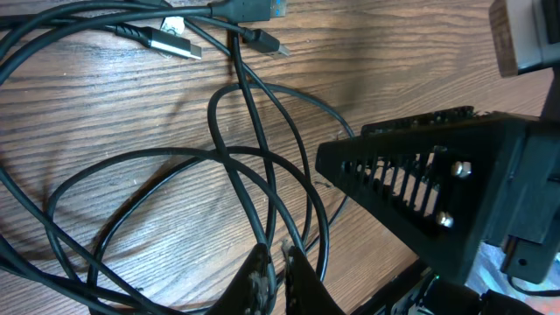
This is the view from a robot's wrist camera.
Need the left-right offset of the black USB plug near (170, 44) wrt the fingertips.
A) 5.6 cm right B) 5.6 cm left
B
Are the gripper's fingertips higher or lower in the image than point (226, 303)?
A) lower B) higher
B
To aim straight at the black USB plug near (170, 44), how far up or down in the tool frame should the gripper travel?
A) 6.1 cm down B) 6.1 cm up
B
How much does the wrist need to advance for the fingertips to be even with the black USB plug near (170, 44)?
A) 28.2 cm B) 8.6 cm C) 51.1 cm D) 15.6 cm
B
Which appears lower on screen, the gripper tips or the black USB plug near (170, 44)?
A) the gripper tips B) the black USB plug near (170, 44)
A
